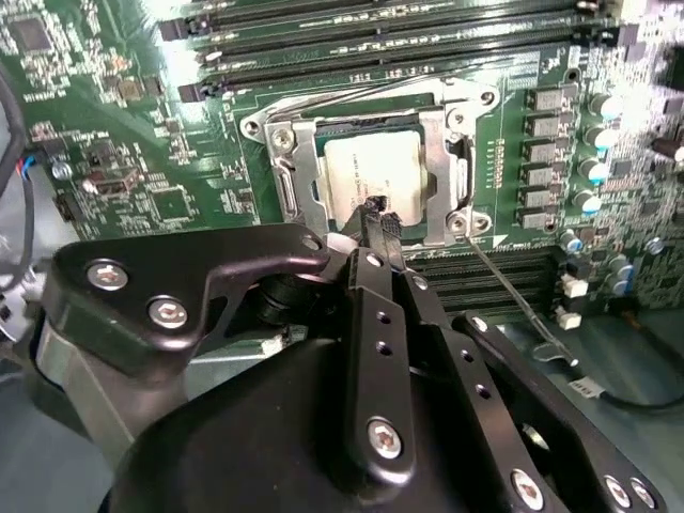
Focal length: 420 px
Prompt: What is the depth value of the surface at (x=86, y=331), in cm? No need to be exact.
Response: 7 centimeters

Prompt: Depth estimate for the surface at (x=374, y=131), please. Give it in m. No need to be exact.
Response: 0.17 meters

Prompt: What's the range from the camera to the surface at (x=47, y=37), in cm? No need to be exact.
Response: 16 centimeters

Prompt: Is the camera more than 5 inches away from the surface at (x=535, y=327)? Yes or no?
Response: yes

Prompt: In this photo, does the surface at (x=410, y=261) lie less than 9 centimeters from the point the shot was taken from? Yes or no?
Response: no

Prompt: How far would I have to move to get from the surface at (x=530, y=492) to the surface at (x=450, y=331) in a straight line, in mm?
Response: 41 millimeters

